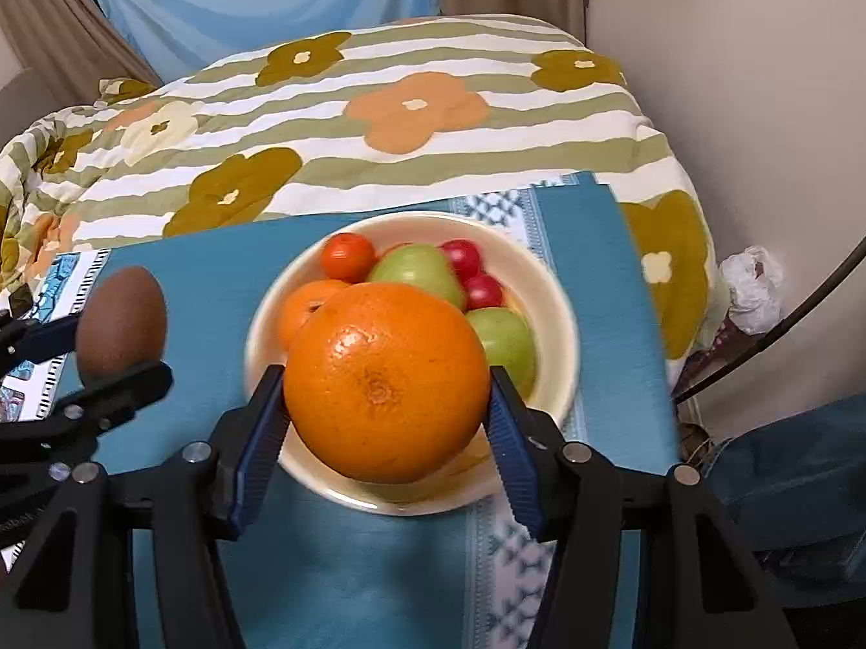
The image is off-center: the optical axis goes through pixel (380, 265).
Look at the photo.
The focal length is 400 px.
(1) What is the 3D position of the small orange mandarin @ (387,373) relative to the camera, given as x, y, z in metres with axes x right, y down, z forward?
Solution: 0.001, 0.024, 0.093
